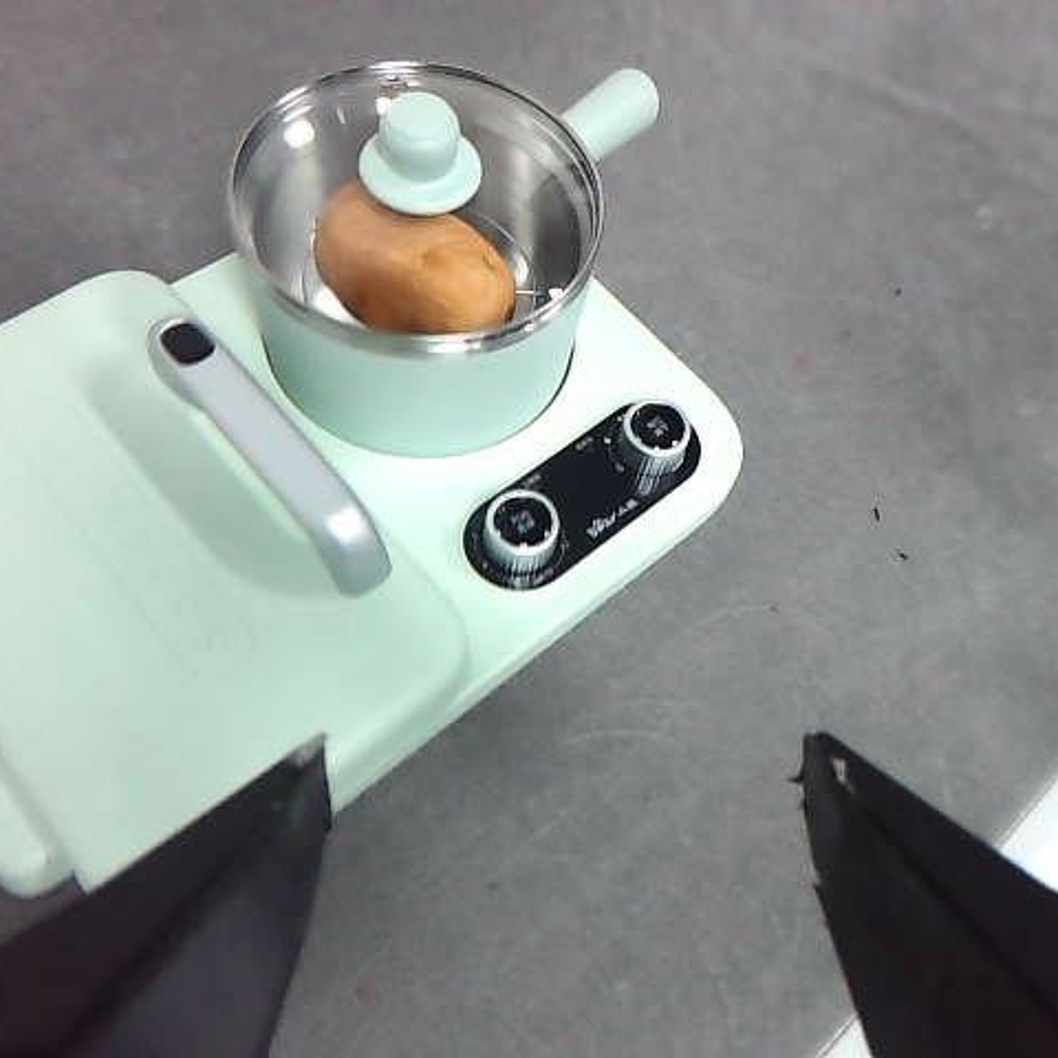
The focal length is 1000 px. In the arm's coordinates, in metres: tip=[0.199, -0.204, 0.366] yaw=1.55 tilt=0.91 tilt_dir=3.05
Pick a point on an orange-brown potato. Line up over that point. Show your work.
Orange-brown potato: pixel (406, 274)
Spot straight below the gripper: (494, 1040)
Offset right in the picture ≈ -0.051 m
Offset up in the picture ≈ 0.274 m
Picture right, in the arm's axes = (cos(yaw), sin(yaw)) = (cos(1.55), sin(1.55)) = (0.021, 1.000)
Picture up, in the arm's axes = (-sin(yaw), cos(yaw)) = (-1.000, 0.021)
Move = offset right × picture right + offset up × picture up = -0.051 × (0.021, 1.000) + 0.274 × (-1.000, 0.021) = (-0.275, -0.045) m
New position = tip + move = (0.199, -0.204) + (-0.275, -0.045) = (-0.076, -0.249) m
Length of the move = √((-0.275)² + (-0.045)²) = 0.279 m
Lined up before moving (within 0.02 m)? 0.279 ≥ 0.02, so no
